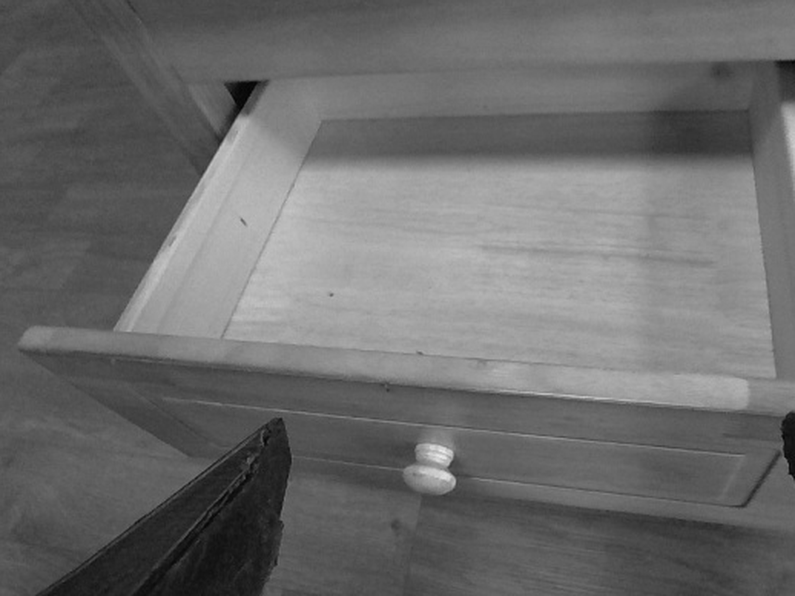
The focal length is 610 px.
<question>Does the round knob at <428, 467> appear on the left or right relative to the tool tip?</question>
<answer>Left.</answer>
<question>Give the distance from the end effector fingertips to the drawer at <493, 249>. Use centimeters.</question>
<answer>Approximately 30.8 cm.</answer>
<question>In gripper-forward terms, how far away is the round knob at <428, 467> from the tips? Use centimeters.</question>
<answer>Approximately 12.7 cm.</answer>
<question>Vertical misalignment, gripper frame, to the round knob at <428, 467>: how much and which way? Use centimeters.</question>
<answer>13.8 cm down.</answer>
